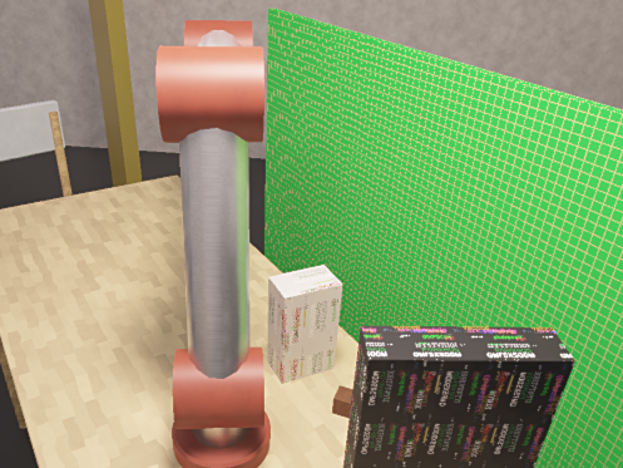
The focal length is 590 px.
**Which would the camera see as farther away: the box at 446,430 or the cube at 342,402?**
the cube

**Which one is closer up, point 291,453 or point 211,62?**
point 211,62

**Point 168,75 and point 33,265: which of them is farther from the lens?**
point 33,265

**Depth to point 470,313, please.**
121.9 centimeters

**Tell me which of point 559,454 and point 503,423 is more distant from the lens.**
point 559,454

